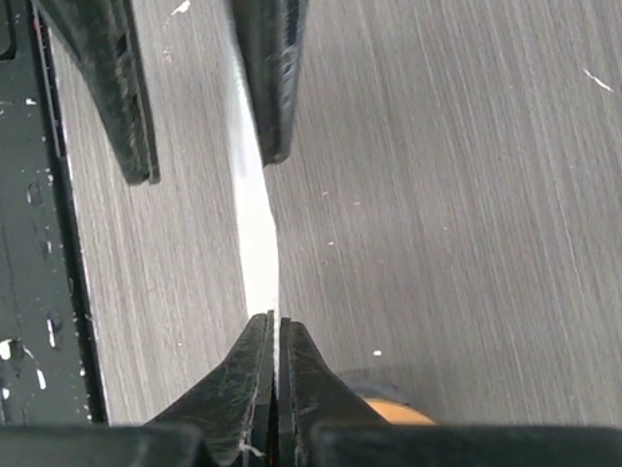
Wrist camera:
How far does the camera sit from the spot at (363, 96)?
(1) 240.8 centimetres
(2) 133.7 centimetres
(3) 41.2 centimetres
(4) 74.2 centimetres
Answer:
3
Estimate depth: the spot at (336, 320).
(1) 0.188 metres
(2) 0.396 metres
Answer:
2
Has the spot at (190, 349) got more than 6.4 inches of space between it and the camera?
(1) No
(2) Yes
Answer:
2
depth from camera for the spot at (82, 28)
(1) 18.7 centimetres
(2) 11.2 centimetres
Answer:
2
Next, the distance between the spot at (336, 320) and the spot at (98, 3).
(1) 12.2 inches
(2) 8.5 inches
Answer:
1
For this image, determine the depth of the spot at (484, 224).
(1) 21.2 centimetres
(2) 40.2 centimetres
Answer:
2
